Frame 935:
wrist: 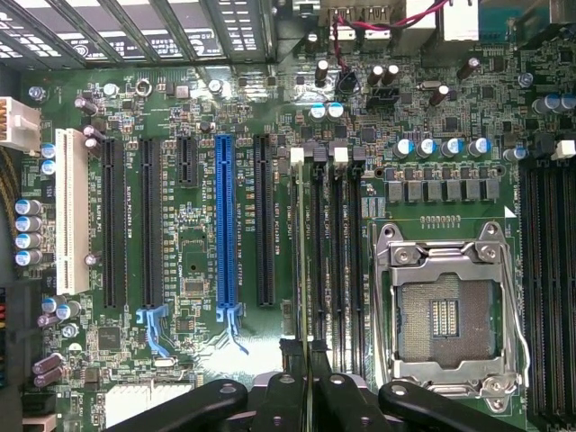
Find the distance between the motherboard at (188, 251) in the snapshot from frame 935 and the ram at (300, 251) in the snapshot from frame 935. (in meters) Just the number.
0.061
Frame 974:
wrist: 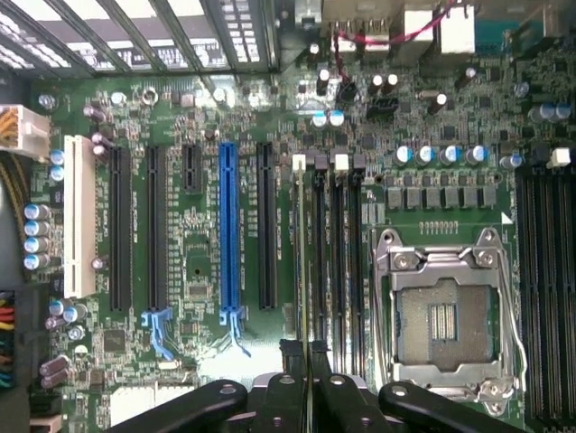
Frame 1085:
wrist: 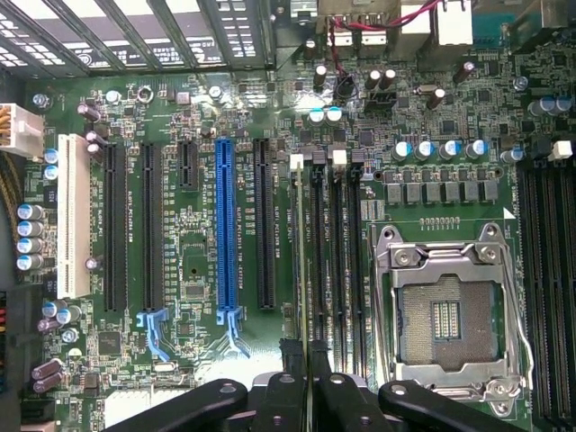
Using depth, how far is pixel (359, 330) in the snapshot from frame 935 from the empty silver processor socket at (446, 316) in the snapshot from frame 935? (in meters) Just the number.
0.047
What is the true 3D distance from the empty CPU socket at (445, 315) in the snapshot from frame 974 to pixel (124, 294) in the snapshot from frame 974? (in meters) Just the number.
0.177
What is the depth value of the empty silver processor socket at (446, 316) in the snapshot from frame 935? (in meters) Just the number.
0.189
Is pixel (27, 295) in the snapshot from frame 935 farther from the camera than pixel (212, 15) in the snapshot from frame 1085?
yep
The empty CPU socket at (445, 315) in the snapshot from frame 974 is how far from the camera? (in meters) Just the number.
0.193
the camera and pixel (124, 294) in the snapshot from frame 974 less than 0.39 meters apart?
yep
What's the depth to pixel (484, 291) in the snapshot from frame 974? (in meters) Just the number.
0.193
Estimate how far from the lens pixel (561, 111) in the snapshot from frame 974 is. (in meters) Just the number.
0.191
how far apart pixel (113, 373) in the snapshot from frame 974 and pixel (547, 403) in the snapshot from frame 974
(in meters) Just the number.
0.239
